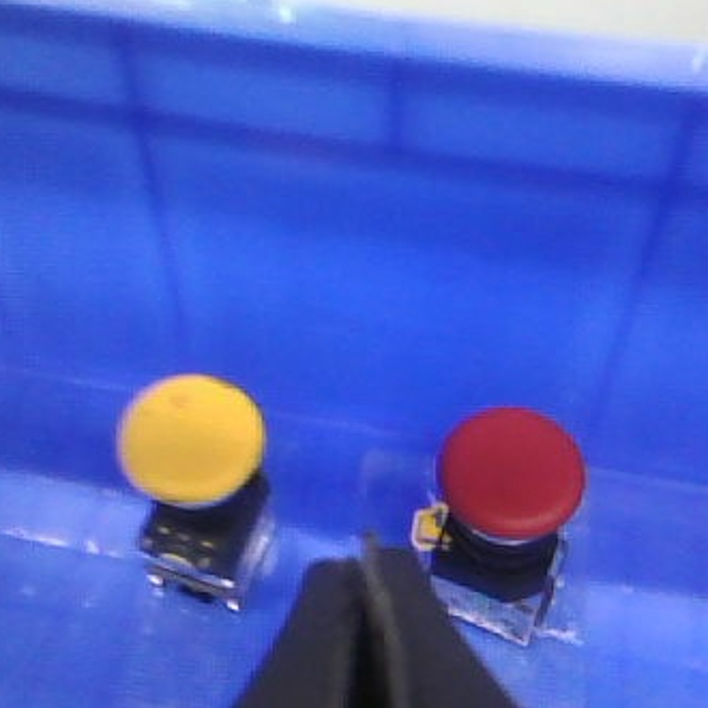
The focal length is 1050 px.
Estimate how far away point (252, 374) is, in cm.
34.6
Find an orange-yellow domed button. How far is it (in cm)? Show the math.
Pixel: (189, 434)
Edges: (119, 438), (264, 438)
Apparent span = 264 - 119 = 145 px
Real span ~ 3.7 cm
Distance = focal length * real span / apparent span = 1050 * 3.7 / 145 = 26.8 cm
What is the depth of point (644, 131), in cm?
24.1
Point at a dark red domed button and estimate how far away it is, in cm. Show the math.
Pixel: (509, 466)
Edges: (438, 474), (584, 474)
Apparent span = 584 - 438 = 146 px
Real span ~ 3.7 cm
Distance = focal length * real span / apparent span = 1050 * 3.7 / 146 = 26.6 cm
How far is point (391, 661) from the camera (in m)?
0.09
